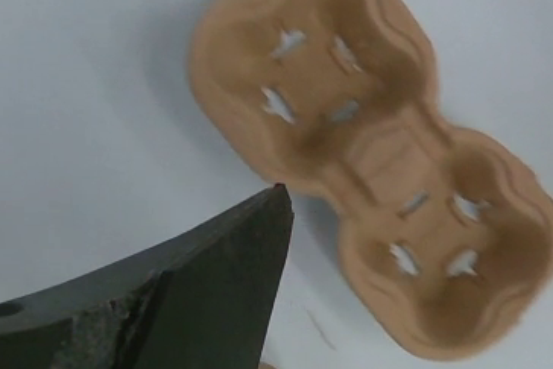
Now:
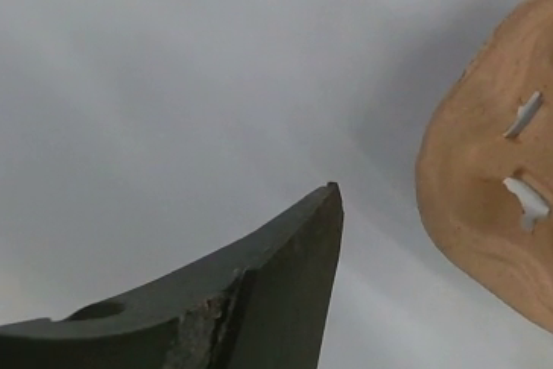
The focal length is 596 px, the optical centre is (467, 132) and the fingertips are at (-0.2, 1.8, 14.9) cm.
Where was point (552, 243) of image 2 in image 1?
[286, 133]
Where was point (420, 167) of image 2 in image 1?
[192, 53]
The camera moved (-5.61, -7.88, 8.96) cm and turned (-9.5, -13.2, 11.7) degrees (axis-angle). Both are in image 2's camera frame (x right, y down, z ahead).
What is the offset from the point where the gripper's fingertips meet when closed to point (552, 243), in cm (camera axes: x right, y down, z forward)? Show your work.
Match in image 1: (286, 133)
Lens distortion: small
With the camera's turn undone = (286, 133) rotated by (9.5, 13.2, -11.7) degrees = (421, 58)
Shift in y = 58 - 243 = -185 px
Pixels from centre = 58 - 132 = -74 px
Depth = (focal length * move down - pixels from centre * move ahead) / shift = (596 * (-7.88) - (-74) * 8.96) / (-185) = (-4696.48 - (-663.04)) / (-185) = -4033.44 / (-185) = 21.8 cm
Right of the camera = (x - centre x) * depth / focal length = (552 - 467) * 21.8 / 596 = 3.1 cm
Down from the camera = (y - centre y) * depth / focal length = (243 - 132) * 21.8 / 596 = 4.1 cm
Offset = (right, down, depth) - fingertips = (3.1, 4.1, 21.8) - (-0.2, 1.8, 14.9) = (3.3, 2.3, 6.9) cm
If I closed now, would that point be between the fingertips? no
